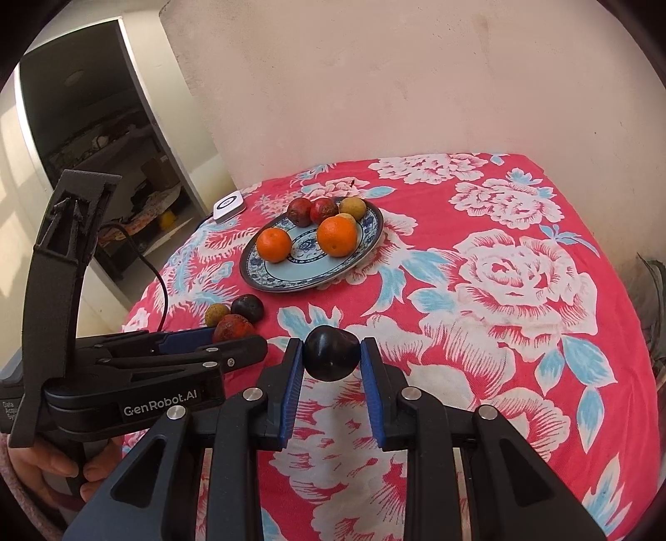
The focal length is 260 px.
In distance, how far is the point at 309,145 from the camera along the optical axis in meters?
0.398

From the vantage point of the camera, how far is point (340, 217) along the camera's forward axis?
21.4 cm

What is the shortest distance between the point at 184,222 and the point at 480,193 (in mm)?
2765

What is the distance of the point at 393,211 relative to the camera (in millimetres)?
261

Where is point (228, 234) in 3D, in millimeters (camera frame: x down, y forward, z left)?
(-67, 349, 153)

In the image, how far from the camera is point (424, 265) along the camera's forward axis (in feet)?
0.628

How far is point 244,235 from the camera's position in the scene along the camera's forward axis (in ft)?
1.044

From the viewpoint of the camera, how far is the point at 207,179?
1.382m

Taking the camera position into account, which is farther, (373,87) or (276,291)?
(373,87)

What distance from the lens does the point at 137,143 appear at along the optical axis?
92.79 inches

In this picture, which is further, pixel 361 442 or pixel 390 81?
pixel 390 81

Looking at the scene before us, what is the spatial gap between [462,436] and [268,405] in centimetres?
6.3

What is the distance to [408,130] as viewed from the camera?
1.099ft

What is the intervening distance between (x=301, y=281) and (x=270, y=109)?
0.338 metres

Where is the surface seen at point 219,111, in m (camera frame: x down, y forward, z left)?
(-0.320, 0.375, 0.218)

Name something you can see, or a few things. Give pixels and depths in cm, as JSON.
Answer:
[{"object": "dark plum", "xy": [331, 359], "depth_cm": 10.9}, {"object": "red flowered cloth", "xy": [520, 271], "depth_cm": 15.5}]

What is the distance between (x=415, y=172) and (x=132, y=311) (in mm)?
454

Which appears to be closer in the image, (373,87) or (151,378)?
(151,378)
